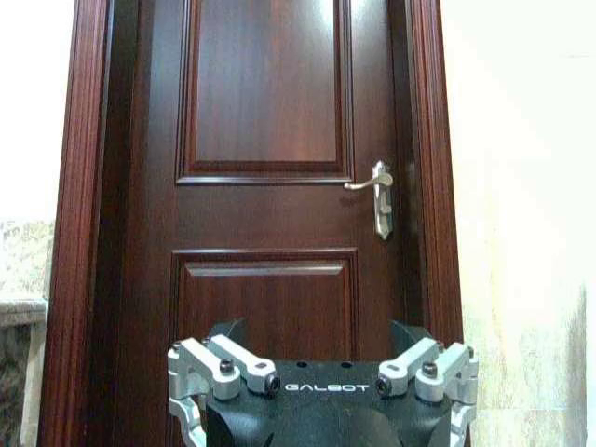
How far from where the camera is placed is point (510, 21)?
0.655 meters

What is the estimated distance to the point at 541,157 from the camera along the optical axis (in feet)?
2.076

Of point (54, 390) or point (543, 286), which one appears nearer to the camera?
point (54, 390)

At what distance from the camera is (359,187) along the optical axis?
28.42 inches

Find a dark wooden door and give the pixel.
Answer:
(265, 141)

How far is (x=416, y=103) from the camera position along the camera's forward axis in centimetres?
67.1

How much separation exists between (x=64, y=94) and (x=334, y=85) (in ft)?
1.986

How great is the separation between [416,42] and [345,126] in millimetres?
211

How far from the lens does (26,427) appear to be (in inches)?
21.16

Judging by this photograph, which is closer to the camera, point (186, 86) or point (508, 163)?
point (508, 163)

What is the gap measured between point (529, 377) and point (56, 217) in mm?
945

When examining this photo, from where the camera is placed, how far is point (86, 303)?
0.570 m

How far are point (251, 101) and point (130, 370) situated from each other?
1.767 ft

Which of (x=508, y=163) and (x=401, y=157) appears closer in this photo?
(x=508, y=163)

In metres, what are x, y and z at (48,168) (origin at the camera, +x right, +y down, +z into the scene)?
(-0.522, -0.090, 0.619)

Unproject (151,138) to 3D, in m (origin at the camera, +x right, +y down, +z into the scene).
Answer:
(-0.361, -0.158, 0.721)

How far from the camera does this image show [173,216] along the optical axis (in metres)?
0.700

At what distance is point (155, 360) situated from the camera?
0.660 m
